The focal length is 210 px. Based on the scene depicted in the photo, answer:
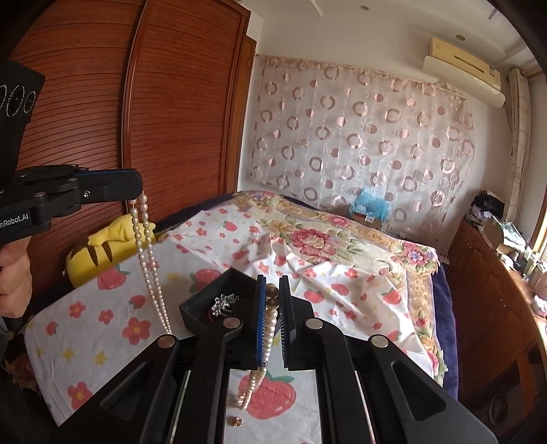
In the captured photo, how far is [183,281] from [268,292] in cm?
34.1

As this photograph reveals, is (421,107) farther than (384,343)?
Yes

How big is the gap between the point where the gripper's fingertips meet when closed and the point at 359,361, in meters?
0.075

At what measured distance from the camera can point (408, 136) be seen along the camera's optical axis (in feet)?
4.789

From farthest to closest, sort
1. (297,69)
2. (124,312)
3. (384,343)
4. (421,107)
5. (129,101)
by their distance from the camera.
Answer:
(297,69), (421,107), (129,101), (124,312), (384,343)

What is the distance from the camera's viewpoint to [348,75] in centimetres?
147.1

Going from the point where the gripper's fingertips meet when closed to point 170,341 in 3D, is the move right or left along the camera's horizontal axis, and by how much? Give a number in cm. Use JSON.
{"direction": "left", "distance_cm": 3.9}

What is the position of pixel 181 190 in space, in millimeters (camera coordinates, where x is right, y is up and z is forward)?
(-513, 226, 1088)

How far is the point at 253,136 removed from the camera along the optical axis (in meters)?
2.148

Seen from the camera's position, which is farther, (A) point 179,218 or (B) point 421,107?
(B) point 421,107

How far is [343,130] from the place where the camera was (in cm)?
173.0

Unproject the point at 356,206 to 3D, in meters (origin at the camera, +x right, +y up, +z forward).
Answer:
(0.797, 0.231, 1.890)

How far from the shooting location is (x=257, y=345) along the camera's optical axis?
70 millimetres

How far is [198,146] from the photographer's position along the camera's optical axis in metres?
1.078

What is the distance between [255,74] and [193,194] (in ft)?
5.397

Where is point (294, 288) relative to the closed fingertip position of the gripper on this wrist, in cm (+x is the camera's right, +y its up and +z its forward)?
(8.3, -18.9, 65.9)

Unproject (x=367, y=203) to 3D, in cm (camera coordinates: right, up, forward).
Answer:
(89.8, 25.3, 185.0)

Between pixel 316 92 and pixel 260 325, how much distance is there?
2.144 metres

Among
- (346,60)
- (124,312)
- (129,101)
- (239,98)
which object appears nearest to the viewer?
(124,312)

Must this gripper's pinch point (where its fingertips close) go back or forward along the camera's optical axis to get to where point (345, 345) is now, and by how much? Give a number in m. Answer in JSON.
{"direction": "back", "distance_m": 0.064}

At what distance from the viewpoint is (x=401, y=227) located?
5.773ft

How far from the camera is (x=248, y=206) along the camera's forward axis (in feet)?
4.268

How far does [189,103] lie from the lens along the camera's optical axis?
891 mm

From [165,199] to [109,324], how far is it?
869mm

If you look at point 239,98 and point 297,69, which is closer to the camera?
point 297,69

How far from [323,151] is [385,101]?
0.797 m

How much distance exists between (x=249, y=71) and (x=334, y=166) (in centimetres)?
138.7
